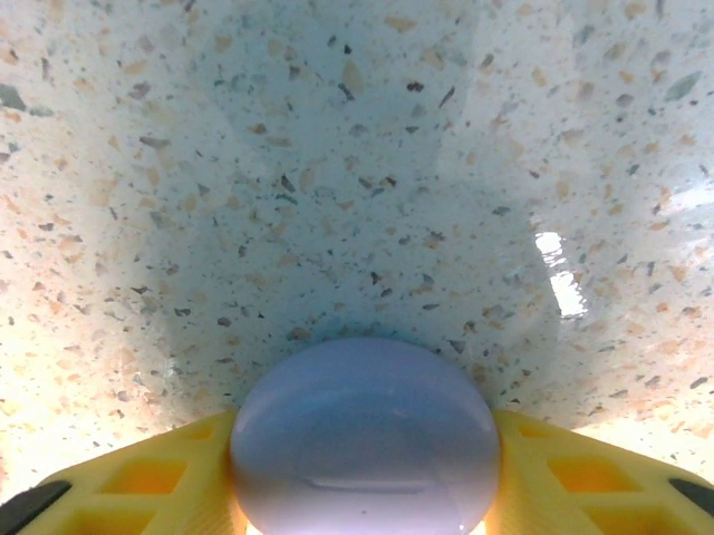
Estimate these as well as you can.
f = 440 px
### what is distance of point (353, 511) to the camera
Approx. 75 mm

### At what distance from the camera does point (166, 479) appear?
Approx. 72 mm

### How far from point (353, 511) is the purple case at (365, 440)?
Approx. 15 mm

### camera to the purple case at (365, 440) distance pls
Approx. 70 mm

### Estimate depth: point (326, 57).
Approx. 62 mm

